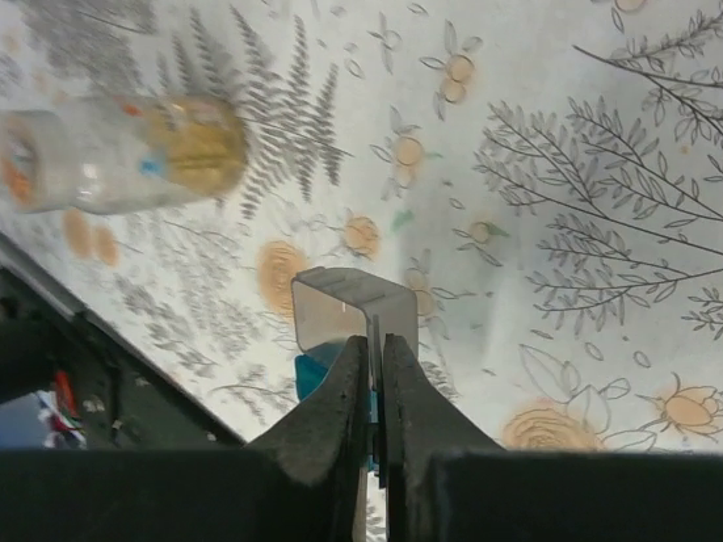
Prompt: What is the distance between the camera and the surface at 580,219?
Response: about 18.4cm

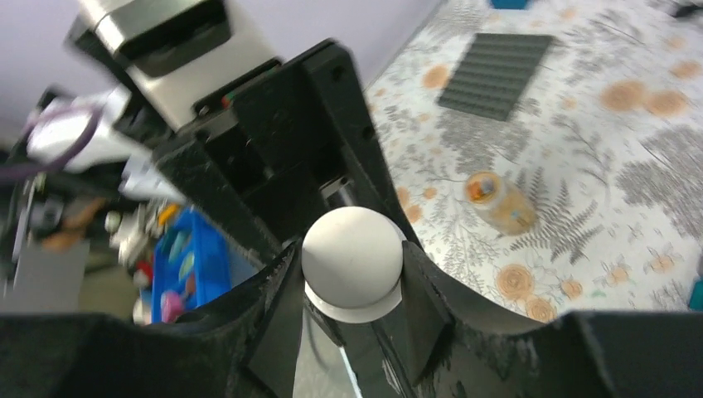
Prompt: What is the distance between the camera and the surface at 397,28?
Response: about 74.4cm

